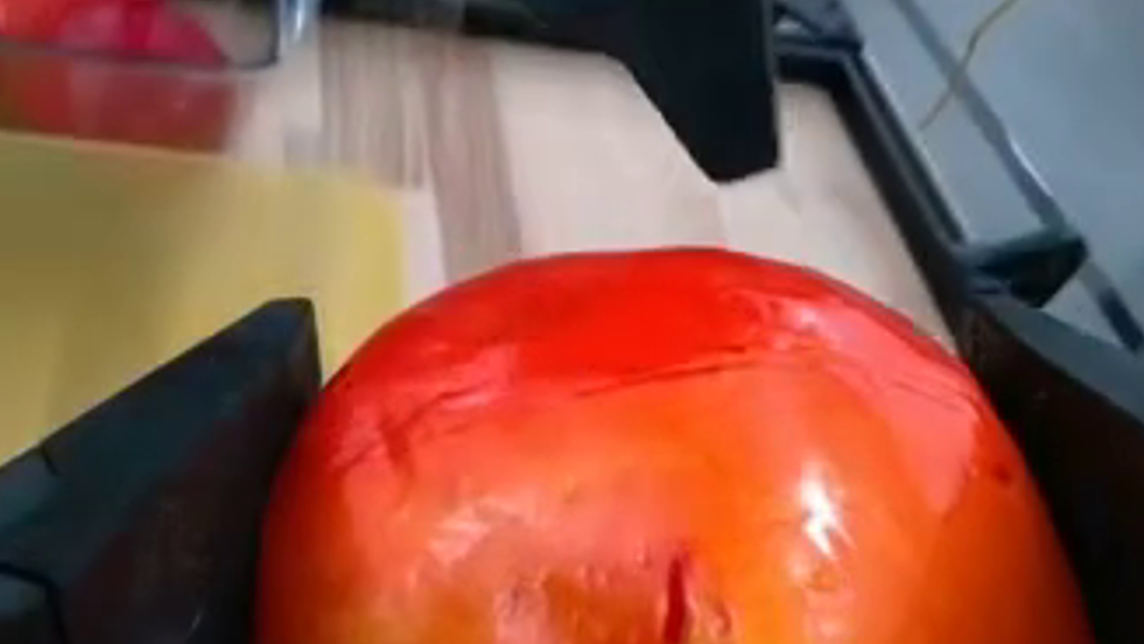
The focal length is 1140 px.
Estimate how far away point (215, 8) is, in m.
0.50
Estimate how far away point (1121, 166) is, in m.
2.61
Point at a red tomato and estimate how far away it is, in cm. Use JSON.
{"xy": [666, 554], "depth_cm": 7.5}
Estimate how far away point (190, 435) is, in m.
0.08
